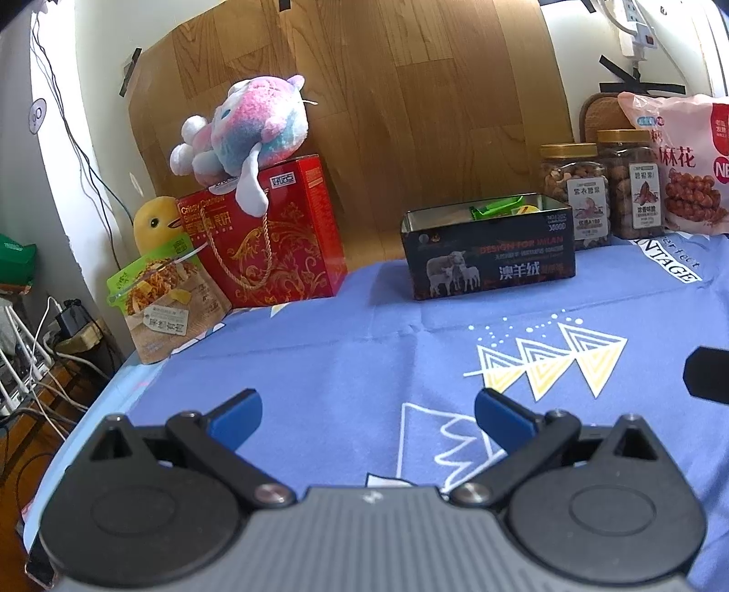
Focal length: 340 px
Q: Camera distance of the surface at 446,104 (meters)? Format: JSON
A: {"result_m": 0.424}
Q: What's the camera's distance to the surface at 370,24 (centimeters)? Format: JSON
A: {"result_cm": 36.5}
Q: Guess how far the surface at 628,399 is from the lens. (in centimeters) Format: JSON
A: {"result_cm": 18.4}
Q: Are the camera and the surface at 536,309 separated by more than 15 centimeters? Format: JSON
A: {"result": true}
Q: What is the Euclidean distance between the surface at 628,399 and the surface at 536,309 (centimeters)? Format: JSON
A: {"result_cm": 14.0}
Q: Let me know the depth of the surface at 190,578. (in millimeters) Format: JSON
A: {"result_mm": 34}
